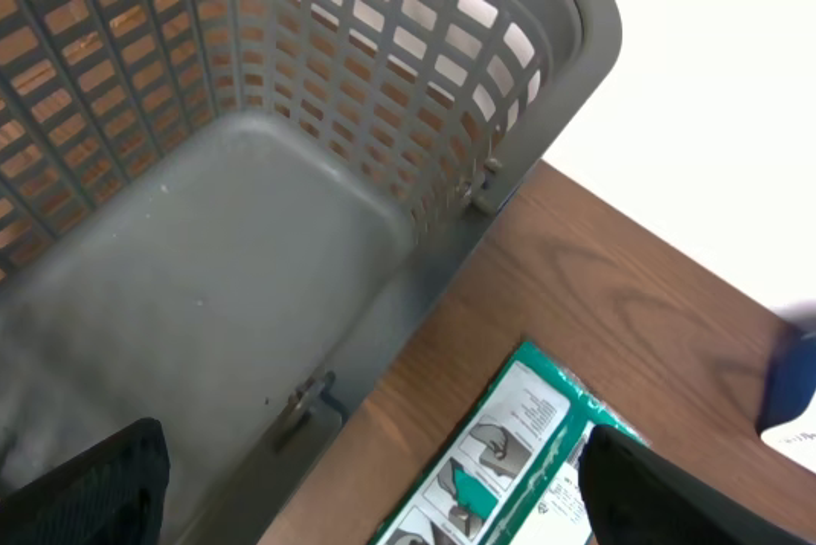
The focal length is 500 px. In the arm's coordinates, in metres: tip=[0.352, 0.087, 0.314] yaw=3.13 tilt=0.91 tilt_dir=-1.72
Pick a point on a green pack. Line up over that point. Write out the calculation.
Green pack: pixel (493, 498)
Going straight down, the gripper lands at: (298, 494)
Error right in the picture ≈ 0.153 m
Error up in the picture ≈ -0.001 m
Picture right, in the arm's axes = (cos(yaw), sin(yaw)) = (cos(3.13), sin(3.13)) = (-1.000, 0.012)
Picture up, in the arm's axes = (-sin(yaw), cos(yaw)) = (-0.012, -1.000)
Move = error right × picture right + error up × picture up = 0.153 × (-1.000, 0.012) + (-0.001) × (-0.012, -1.000) = (-0.153, 0.003) m
Target = tip + move = (0.352, 0.087) + (-0.153, 0.003) = (0.199, 0.090) m
Distance to move = √((-0.153)² + 0.003²) = 0.153 m
Lined up before moving (within 0.02 m)? 0.153 ≥ 0.02, so no
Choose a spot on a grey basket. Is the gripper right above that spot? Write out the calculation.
Grey basket: pixel (49, 92)
Going straight down, the gripper lands at: (298, 494)
Error right in the picture ≈ -0.183 m
Error up in the picture ≈ 0.227 m
Picture right, in the arm's axes = (cos(yaw), sin(yaw)) = (cos(3.13), sin(3.13)) = (-1.000, 0.012)
Picture up, in the arm's axes = (-sin(yaw), cos(yaw)) = (-0.012, -1.000)
Move = error right × picture right + error up × picture up = -0.183 × (-1.000, 0.012) + 0.227 × (-0.012, -1.000) = (0.180, -0.229) m
Target = tip + move = (0.352, 0.087) + (0.180, -0.229) = (0.532, -0.142) m
Distance to move = √(0.180² + (-0.229)²) = 0.291 m
Lined up (within 0.02 m)? 0.291 ≥ 0.02, so no
